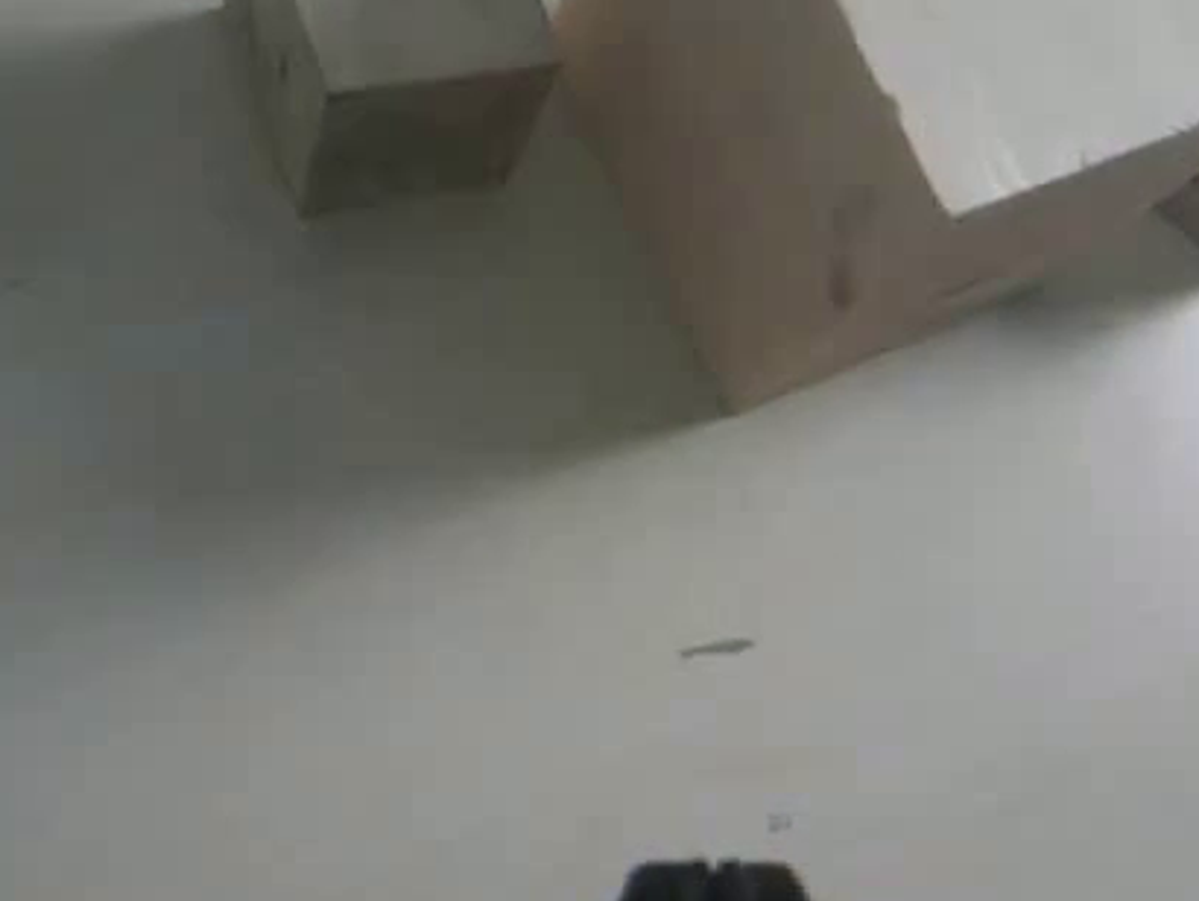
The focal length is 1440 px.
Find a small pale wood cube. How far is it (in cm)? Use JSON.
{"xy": [402, 65], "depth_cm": 21.5}
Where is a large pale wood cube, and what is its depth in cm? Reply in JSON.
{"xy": [855, 141], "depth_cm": 20.4}
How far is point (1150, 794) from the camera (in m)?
0.28
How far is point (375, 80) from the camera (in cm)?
21.3
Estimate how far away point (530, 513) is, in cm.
24.7
